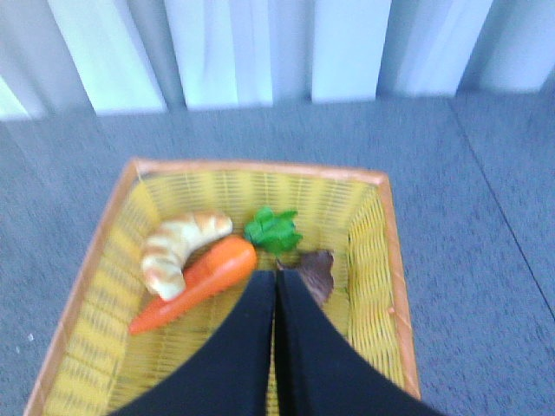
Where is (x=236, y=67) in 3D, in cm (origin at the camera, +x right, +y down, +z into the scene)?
(-5.0, -17.2, 56.3)

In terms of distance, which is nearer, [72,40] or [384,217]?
[384,217]

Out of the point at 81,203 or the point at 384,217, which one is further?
the point at 81,203

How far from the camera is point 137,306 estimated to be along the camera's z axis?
1.396ft

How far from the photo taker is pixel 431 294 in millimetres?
449

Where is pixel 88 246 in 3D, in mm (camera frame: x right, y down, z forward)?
(-210, 54, 483)

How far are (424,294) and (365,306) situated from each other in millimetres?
80

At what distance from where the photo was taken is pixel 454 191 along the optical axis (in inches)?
20.94

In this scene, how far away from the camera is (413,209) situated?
51.5cm

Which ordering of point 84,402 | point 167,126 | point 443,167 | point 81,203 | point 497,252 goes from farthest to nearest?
point 167,126 > point 443,167 > point 81,203 > point 497,252 > point 84,402

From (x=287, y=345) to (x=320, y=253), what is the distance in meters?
0.37

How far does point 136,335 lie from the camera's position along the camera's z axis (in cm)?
41.2

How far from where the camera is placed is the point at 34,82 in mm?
601

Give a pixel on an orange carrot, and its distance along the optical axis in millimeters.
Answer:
[205, 278], 416 millimeters

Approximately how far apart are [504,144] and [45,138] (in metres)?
0.62

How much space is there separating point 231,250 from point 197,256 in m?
0.05

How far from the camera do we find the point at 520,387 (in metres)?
0.39

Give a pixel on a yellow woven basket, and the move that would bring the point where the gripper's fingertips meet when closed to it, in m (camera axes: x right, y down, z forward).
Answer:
[361,225], offset (0.091, -0.002, 0.350)

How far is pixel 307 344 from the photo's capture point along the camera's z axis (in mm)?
75
